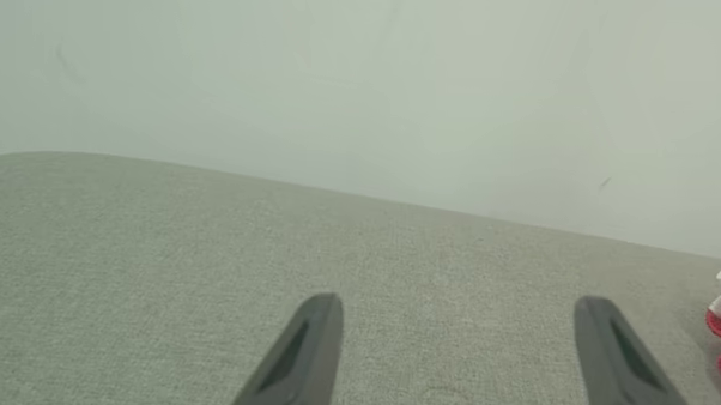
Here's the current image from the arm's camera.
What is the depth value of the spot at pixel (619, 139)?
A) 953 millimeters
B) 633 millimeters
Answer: B)
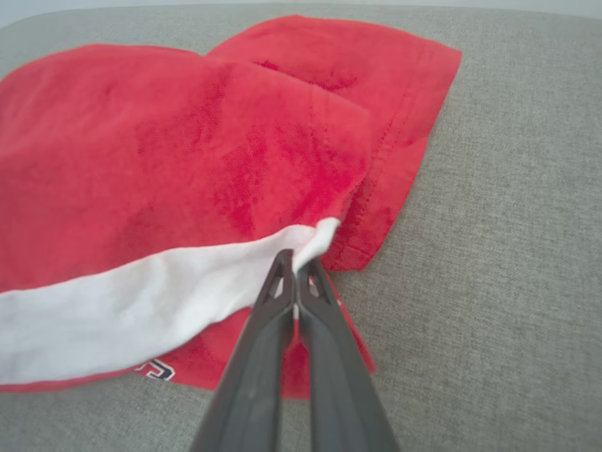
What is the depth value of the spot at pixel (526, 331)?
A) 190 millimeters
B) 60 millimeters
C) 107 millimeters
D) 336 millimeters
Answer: C)
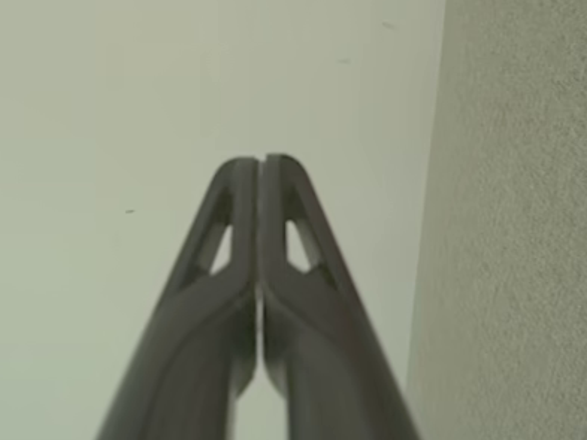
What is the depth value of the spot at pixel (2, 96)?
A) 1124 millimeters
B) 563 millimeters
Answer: B)
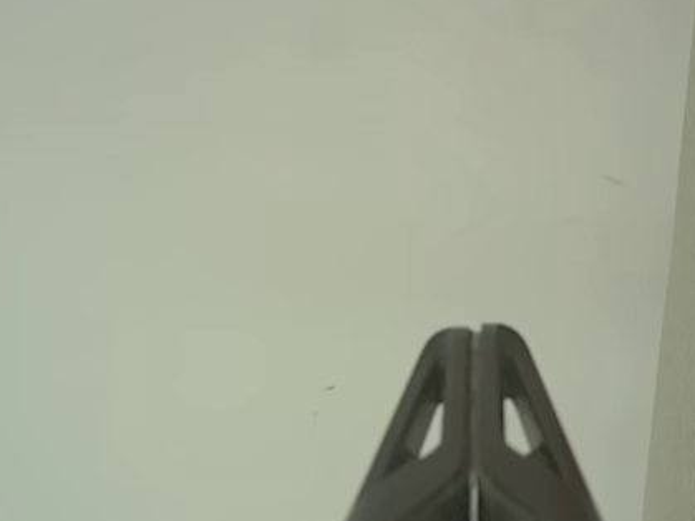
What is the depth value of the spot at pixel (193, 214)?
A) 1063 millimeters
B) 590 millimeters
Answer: B)
